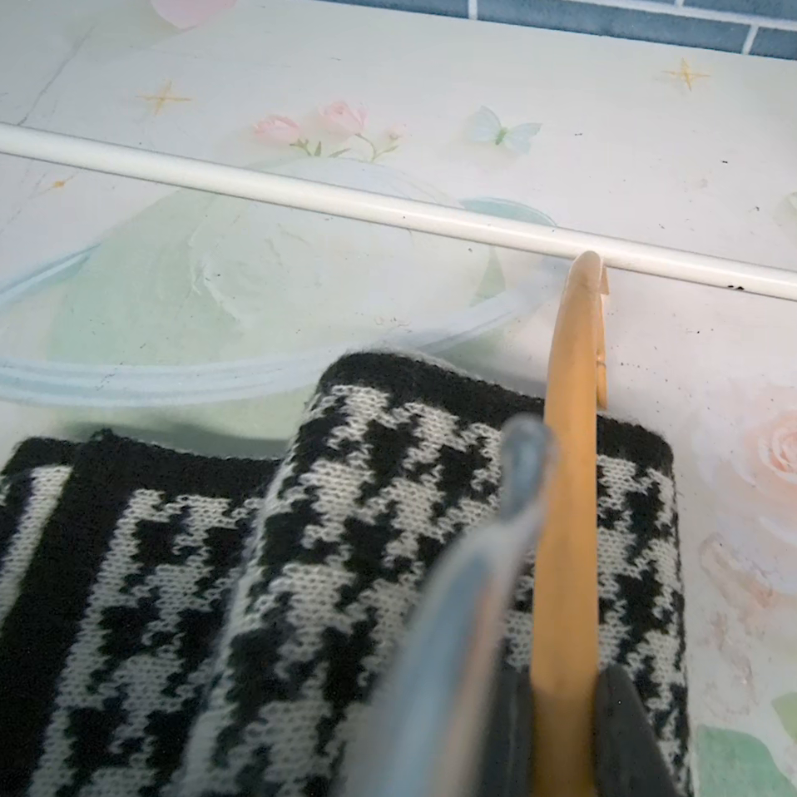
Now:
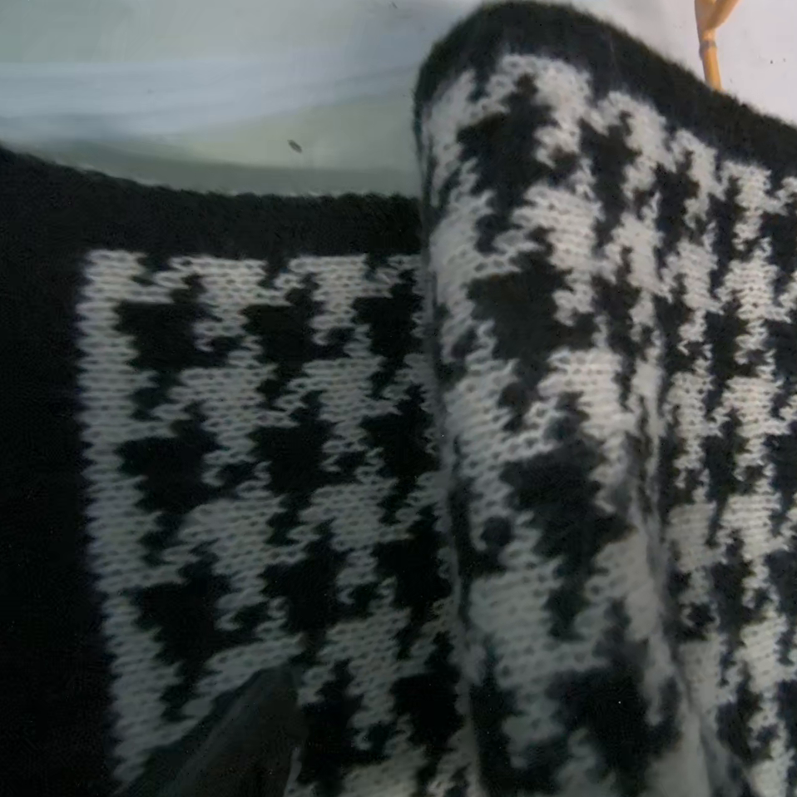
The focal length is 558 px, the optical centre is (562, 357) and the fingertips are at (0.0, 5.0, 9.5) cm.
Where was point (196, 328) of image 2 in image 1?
[176, 539]
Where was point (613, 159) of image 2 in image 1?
[396, 443]
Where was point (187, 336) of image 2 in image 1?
[169, 544]
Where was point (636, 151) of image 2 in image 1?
[421, 438]
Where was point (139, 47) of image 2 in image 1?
[239, 354]
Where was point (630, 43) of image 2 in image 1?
[435, 372]
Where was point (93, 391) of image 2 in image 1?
[105, 572]
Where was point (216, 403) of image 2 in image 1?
[169, 588]
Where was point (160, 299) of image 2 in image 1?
[162, 520]
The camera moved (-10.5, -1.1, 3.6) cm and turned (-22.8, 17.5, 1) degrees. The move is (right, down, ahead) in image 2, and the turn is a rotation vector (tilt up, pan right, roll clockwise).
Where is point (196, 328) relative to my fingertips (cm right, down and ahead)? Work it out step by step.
Match in image 1: (176, 539)
Lens distortion: small
Corrected for the turn = (176, 539) rotated by (22.8, -17.5, -1) degrees = (-113, 339)
Shift in x = -113 − 196 = -309 px
Pixels from centre = -113 − 562 = -675 px
Depth = (focal length × move right − pixels from centre × move ahead) / shift = (558 × (-10.5) − (-675) × 3.6) / (-309) = (-5859 − (-2430)) / (-309) = -3429 / (-309) = 11.1 cm
Right of the camera = (x − centre x) × depth / focal length = (196 − 562) × 11.1 / 558 = -7.3 cm
Down from the camera = (y − centre y) × depth / focal length = (328 − 357) × 11.1 / 558 = -0.6 cm
Offset = (right, down, depth) − fingertips = (-7.3, -0.6, 11.1) − (0.0, 5.0, 9.5) = (-7.3, -5.6, 1.6) cm
Would the fingertips close on that exact spot? no
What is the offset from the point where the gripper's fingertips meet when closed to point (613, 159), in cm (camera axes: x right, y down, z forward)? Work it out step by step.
Match in image 1: (396, 443)
Lens distortion: small
Corrected for the turn = (396, 443) rotated by (22.8, -17.5, -1) degrees = (177, 217)
Shift in x = 177 − 613 = -436 px
Pixels from centre = 177 − 562 = -385 px
Depth = (focal length × move right − pixels from centre × move ahead) / shift = (558 × (-10.5) − (-385) × 3.6) / (-436) = (-5859 − (-1386)) / (-436) = -4473 / (-436) = 10.3 cm
Right of the camera ≈ 0.9 cm
Down from the camera ≈ -3.4 cm
Offset = (right, down, depth) − fingertips = (0.9, -3.4, 10.3) − (0.0, 5.0, 9.5) = (0.9, -8.4, 0.8) cm
Would the fingertips close on that exact spot? no
